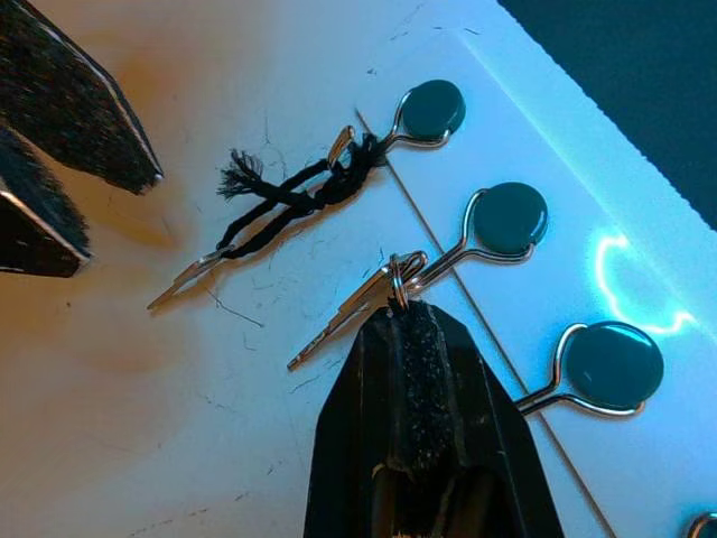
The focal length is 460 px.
(1) Depth to the silver metal key at (346, 316), please. Give it in mm.
Solution: Approx. 125mm
(2) does pixel (694, 469) exceed 210mm in distance from the camera
True or false?
Solution: False
(3) How much distance separates the camera from pixel (324, 501), in mm?
Solution: Approx. 64mm
